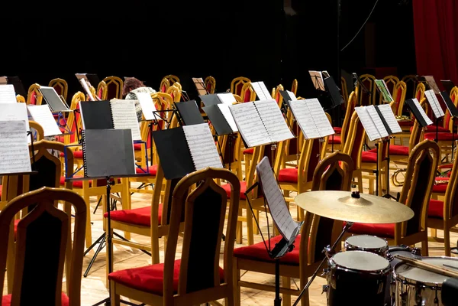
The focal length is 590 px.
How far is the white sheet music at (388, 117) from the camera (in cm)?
469.1
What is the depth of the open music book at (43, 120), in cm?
455.9
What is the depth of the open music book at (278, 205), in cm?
219.5
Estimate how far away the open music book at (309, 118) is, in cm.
411.7
